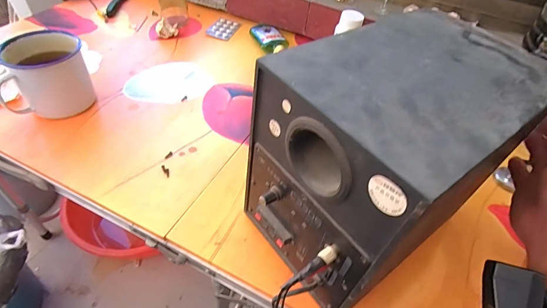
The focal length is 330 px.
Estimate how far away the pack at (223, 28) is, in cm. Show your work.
Opposite edges: (205, 33), (240, 24)
Real size: about 8.1 cm
Size in the image = sqrt((240 - 205)^2 + (33 - 24)^2) = 36 px
Depth = focal length * real size / size in the image = 330 * 8.1 / 36 = 74.2 cm
